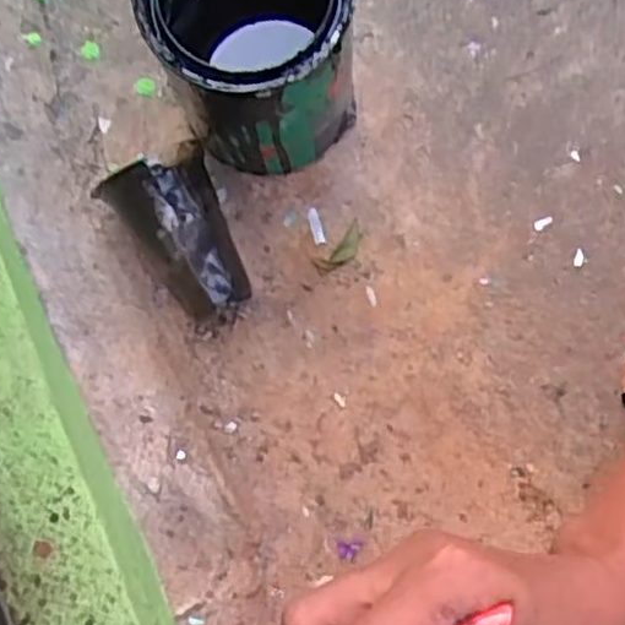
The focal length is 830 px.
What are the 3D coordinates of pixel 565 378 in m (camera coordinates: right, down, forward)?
(0.147, 0.038, 0.475)

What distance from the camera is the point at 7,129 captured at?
49.5 centimetres

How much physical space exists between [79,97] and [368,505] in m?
0.299

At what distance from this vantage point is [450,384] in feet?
1.570

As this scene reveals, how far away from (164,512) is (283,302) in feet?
0.448

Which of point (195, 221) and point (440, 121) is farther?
point (440, 121)

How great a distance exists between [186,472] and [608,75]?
0.345 metres

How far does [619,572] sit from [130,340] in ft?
0.973

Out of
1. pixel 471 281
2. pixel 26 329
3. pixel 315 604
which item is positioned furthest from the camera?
pixel 471 281

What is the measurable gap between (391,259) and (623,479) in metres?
0.209

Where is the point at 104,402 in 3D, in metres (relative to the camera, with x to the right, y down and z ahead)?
(-0.117, 0.051, 0.475)

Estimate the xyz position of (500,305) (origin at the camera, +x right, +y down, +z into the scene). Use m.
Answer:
(0.111, -0.004, 0.482)

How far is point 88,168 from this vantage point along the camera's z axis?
1.634 feet

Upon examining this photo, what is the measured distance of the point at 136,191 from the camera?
0.443m

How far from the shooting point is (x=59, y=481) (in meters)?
0.422

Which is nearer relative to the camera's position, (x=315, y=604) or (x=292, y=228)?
(x=315, y=604)

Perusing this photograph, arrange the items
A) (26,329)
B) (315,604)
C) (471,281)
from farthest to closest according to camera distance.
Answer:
1. (471,281)
2. (26,329)
3. (315,604)

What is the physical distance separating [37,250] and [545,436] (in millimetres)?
313

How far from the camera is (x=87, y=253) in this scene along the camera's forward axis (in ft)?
1.598

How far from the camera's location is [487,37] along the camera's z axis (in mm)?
501

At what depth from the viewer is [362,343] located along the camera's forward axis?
1.590ft

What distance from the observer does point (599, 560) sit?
29.7cm
